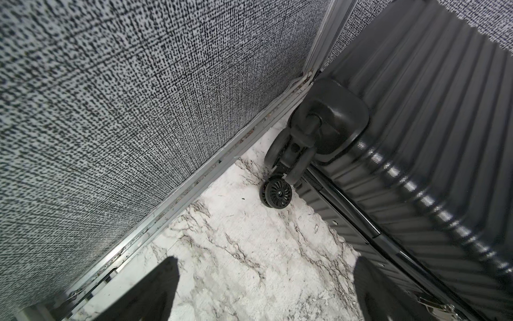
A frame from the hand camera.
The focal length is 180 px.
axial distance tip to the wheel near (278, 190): 7.9 inches
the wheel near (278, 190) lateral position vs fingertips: right 1.3 inches
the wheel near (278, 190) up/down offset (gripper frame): down 3.8 inches
